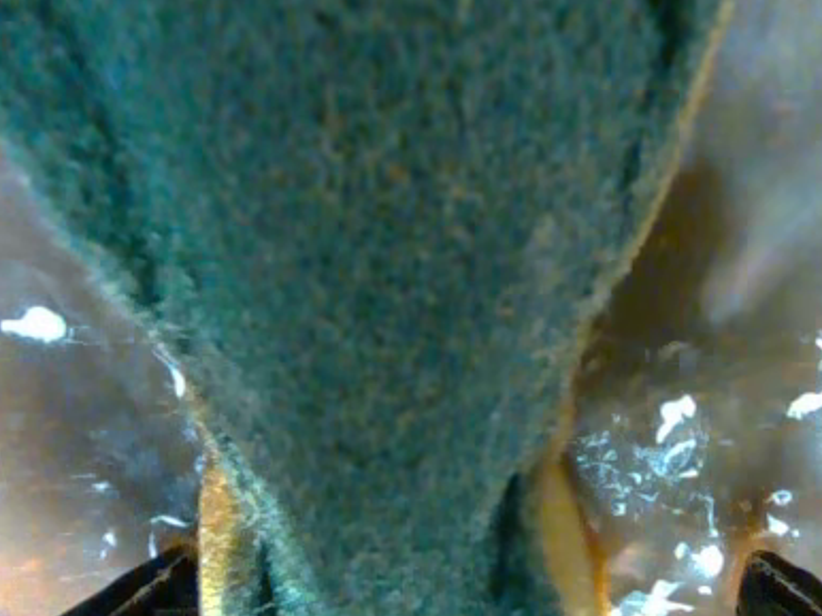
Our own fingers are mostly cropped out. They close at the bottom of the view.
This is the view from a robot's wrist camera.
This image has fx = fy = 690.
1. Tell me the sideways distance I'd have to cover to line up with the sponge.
1.0cm to the left
